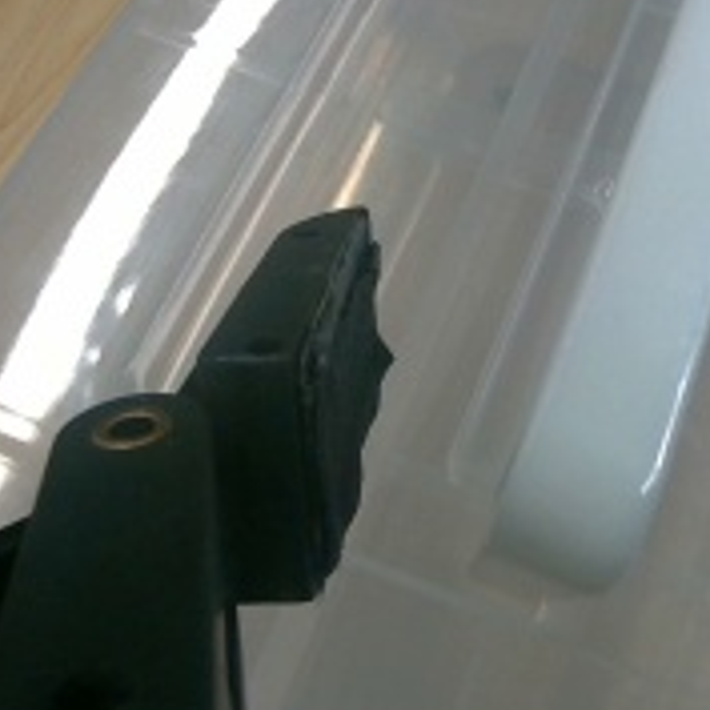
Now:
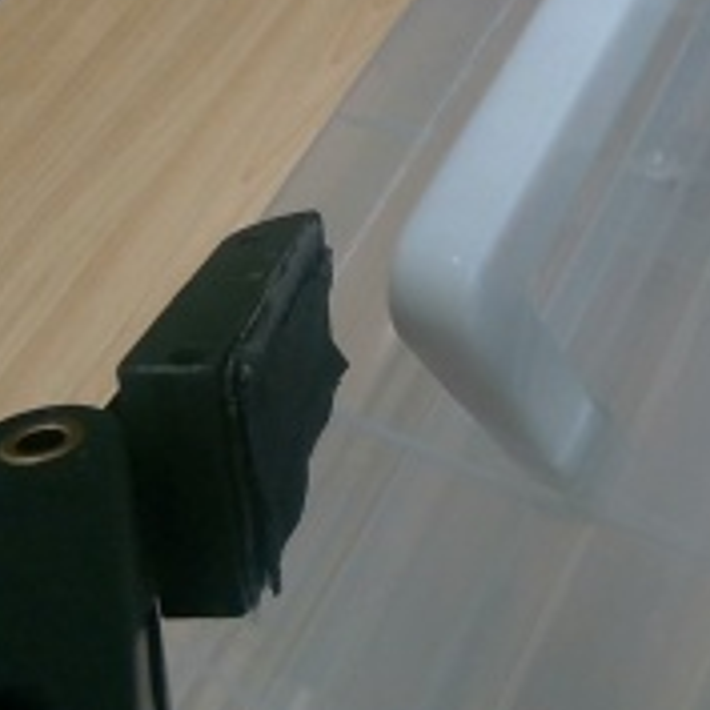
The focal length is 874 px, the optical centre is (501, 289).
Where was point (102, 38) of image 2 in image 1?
out of view
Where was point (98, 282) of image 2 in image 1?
out of view
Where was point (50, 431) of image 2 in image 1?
on the gripper
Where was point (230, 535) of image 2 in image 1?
on the gripper
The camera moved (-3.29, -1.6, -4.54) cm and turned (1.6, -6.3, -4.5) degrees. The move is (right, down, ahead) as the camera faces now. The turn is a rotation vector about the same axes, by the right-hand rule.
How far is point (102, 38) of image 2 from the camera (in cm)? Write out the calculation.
In image 1: out of view, so can't triangulate
Depth by eye ≈ 44.1 cm
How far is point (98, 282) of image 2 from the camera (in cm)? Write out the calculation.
In image 1: out of view, so can't triangulate
Depth by eye ≈ 38.5 cm
